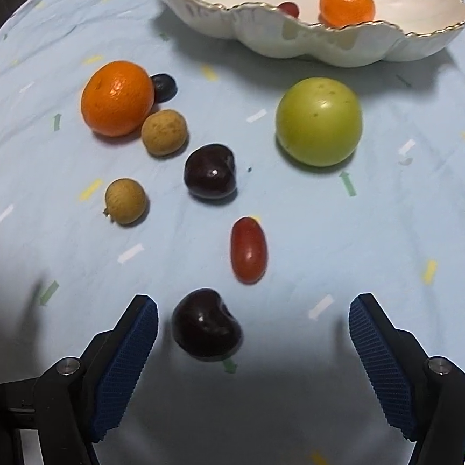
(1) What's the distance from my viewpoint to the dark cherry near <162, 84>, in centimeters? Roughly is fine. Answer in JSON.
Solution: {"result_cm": 20}
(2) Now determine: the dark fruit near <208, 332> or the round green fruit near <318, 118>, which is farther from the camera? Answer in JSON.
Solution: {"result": "round green fruit"}
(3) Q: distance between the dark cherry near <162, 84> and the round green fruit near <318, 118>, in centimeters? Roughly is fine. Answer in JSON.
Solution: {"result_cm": 11}
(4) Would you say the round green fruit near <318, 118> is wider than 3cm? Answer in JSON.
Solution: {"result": true}
